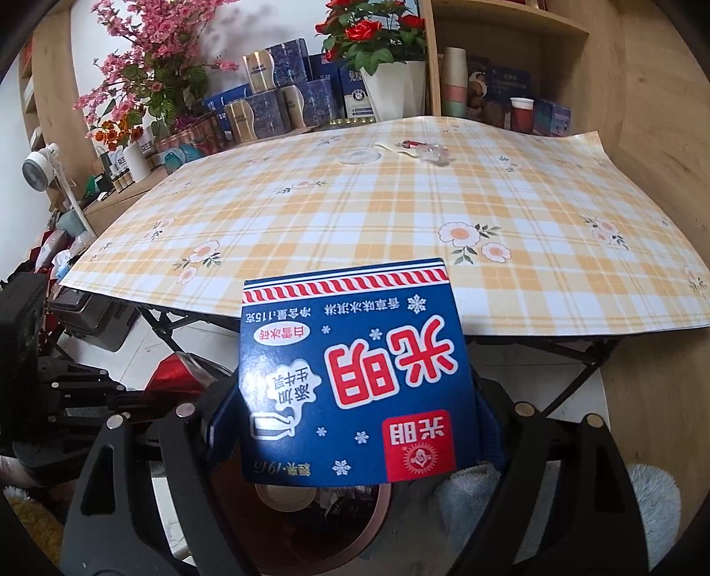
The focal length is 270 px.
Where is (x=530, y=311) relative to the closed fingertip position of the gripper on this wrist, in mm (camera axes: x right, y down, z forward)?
(121, -17, 33)

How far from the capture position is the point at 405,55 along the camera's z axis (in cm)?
45.1

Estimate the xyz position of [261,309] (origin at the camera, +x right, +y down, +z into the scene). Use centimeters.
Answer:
(-3.5, 0.9, 9.8)

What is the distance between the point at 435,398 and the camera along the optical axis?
80mm

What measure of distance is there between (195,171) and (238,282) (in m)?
0.541

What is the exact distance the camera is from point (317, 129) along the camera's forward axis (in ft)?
2.424

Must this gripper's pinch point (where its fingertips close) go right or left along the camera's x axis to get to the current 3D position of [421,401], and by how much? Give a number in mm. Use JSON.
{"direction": "right", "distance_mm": 20}

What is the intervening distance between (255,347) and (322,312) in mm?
27

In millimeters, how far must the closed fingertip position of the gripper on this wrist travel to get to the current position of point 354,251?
121

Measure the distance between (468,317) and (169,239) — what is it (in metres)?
0.371

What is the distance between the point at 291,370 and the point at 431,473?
58 millimetres

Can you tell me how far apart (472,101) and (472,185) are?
575 millimetres

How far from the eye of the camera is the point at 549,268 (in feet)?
0.614

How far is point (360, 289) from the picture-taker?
0.097 meters

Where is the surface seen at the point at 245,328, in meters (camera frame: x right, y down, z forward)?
(-0.041, 0.016, 0.095)

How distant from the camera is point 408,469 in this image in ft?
0.228

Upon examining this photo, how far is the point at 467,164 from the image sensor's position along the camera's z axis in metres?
0.351

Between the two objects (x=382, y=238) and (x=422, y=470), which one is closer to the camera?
(x=422, y=470)

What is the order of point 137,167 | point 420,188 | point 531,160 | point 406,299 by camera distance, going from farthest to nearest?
1. point 137,167
2. point 531,160
3. point 420,188
4. point 406,299

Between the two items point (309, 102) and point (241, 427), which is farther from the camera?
point (309, 102)

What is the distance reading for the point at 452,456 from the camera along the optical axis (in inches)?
2.77

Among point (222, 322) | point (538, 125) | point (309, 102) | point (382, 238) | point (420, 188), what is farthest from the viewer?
point (309, 102)

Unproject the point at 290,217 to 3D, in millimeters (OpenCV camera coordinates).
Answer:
(-71, -74, 290)

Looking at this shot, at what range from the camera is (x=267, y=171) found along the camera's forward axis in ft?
1.399

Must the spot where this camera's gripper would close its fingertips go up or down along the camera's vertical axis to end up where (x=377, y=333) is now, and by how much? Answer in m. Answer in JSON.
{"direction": "up", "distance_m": 0.020}

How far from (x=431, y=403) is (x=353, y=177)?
1.062ft

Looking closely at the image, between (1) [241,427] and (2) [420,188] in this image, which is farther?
(2) [420,188]
